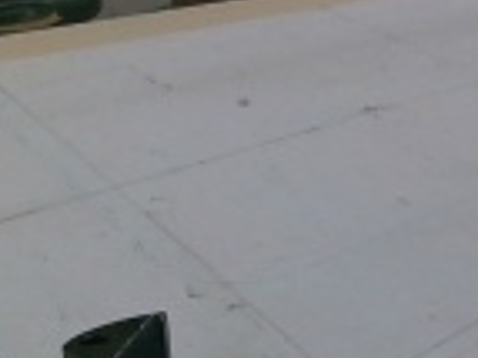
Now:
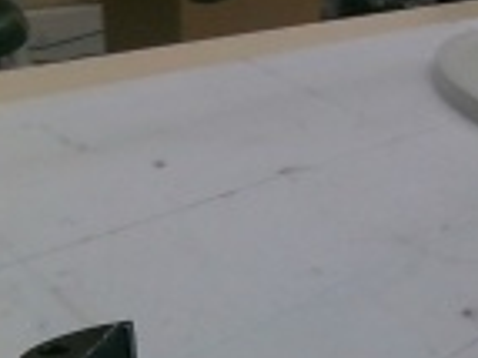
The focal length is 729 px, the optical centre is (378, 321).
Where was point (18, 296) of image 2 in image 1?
[114, 219]
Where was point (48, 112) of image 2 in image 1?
[134, 54]
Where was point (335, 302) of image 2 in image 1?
[424, 231]
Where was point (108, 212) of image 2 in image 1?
[196, 145]
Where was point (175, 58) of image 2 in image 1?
[254, 6]
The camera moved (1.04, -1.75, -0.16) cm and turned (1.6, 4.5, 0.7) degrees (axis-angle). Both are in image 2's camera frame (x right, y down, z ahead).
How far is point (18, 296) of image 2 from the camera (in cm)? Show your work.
In image 1: (114, 219)
Lens distortion: small
Corrected for the turn = (114, 219) rotated by (-1.6, -4.5, -0.7) degrees = (47, 240)
Parallax in y = 240 − 296 = -56 px
Pixels from centre = 240 − 321 = -81 px
Depth = (focal length × move down − pixels from centre × move ahead) / parallax = (729 × (-1.75) − (-81) × (-0.16)) / (-56) = (-1275.75 − 12.96) / (-56) = -1288.71 / (-56) = 23.0 cm
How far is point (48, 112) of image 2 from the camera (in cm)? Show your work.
In image 1: (134, 54)
Lens distortion: small
Corrected for the turn = (134, 54) rotated by (-1.6, -4.5, -0.7) degrees = (68, 73)
Parallax in y = 73 − 112 = -39 px
Pixels from centre = 73 − 321 = -248 px
Depth = (focal length × move down − pixels from centre × move ahead) / parallax = (729 × (-1.75) − (-248) × (-0.16)) / (-39) = (-1275.75 − 39.68) / (-39) = -1315.43 / (-39) = 33.7 cm
